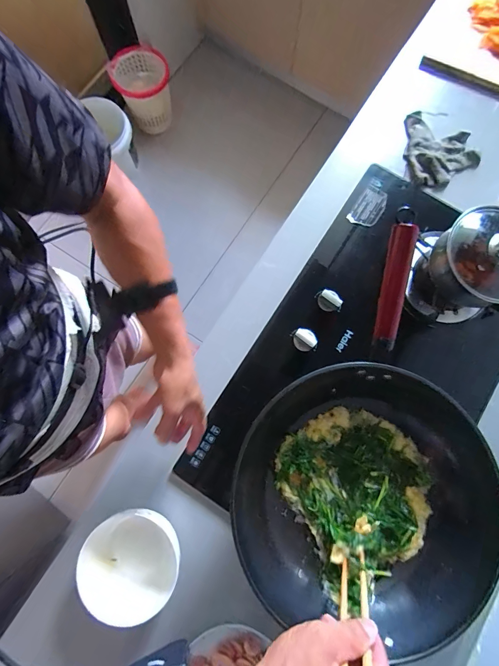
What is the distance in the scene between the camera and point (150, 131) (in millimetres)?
1399

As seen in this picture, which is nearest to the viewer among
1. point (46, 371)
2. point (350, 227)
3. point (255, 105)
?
point (46, 371)

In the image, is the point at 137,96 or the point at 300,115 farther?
the point at 300,115

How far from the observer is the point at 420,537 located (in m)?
0.464

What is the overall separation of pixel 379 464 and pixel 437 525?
0.109 m

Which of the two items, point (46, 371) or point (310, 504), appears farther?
point (310, 504)

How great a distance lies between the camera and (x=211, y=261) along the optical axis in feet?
5.794

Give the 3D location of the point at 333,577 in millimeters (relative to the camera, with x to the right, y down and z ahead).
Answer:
(117, 341, 452)

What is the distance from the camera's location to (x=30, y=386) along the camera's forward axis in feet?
1.028

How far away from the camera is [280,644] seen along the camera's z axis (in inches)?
11.28

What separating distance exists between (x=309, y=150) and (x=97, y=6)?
101.2 cm

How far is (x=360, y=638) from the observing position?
29.5cm

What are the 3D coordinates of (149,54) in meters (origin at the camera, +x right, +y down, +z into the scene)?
(-0.384, -1.074, 1.252)

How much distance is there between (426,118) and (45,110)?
77.3 cm

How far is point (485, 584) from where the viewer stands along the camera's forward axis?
40.8cm

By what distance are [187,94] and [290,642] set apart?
2223mm

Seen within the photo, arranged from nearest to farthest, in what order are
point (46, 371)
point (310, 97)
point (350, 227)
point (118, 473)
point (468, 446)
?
point (46, 371), point (468, 446), point (350, 227), point (118, 473), point (310, 97)

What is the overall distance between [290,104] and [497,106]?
1.083 metres

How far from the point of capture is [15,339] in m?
0.255

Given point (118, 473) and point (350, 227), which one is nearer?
point (350, 227)

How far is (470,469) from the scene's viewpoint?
0.448 meters

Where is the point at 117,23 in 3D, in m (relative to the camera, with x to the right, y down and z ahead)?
(-0.498, -1.163, 1.221)

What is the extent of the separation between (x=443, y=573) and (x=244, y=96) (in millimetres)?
2000
